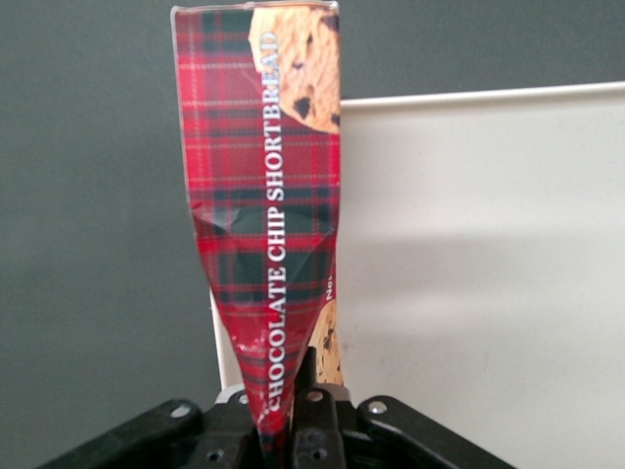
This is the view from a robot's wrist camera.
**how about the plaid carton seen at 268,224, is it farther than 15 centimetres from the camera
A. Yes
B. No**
B.

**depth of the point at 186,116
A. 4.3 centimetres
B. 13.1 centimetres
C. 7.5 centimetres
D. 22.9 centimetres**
C.

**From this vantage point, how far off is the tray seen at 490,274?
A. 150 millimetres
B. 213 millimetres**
B.

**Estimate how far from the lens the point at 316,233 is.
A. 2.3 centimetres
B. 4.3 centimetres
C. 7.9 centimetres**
C.

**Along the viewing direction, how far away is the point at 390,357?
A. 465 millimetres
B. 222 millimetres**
B.

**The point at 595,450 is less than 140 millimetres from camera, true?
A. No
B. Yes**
A.

